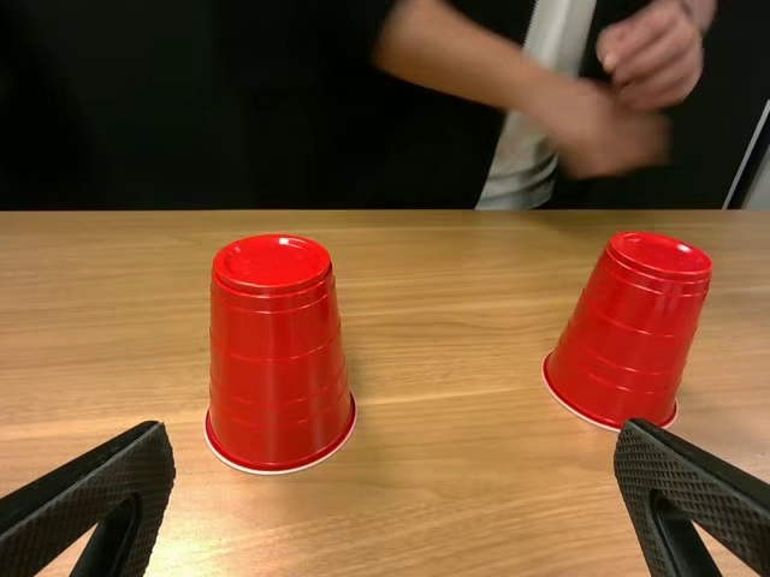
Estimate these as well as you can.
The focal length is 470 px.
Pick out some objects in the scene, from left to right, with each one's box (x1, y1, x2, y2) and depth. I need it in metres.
red plastic cup: [206, 234, 356, 475]; 0.251 m
red plastic cup: [543, 232, 712, 430]; 0.298 m

